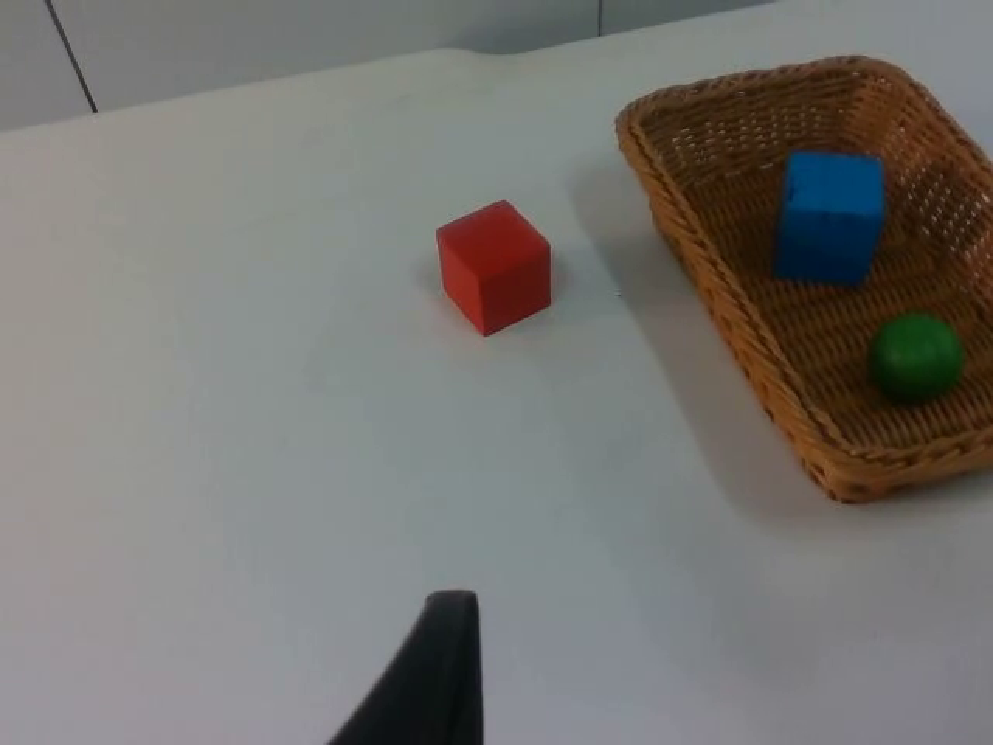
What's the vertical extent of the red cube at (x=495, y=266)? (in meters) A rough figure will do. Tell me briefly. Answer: It's 0.05 m tall.
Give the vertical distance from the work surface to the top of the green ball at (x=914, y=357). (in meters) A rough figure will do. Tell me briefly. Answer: Its top is 0.05 m up.
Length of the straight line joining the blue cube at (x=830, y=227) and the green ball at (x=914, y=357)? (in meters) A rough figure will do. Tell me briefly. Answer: Around 0.09 m, point to point.
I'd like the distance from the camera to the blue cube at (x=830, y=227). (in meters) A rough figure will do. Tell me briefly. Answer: Roughly 0.51 m.
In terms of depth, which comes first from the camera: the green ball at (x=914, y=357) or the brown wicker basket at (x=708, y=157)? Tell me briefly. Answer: Closer: the green ball
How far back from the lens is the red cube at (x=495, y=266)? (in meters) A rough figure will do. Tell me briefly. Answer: The depth is 0.52 m.
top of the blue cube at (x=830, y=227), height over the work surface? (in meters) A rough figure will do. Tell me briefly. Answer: Its top is 0.07 m up.
